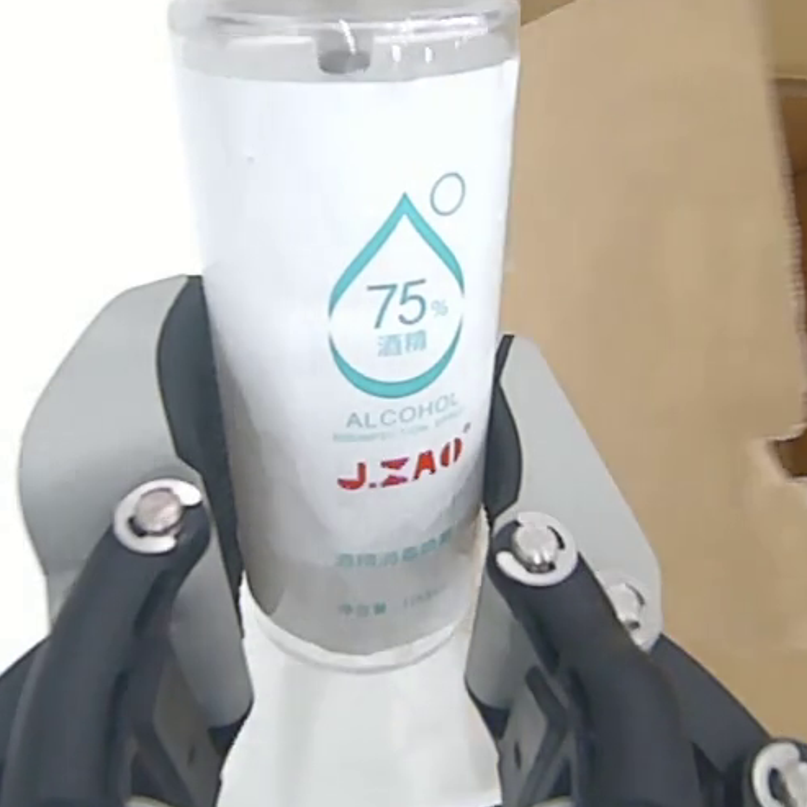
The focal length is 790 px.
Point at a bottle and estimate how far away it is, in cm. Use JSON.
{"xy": [349, 77], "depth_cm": 8.0}
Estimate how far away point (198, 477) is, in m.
0.10
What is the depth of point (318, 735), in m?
0.44
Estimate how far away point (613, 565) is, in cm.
9.3
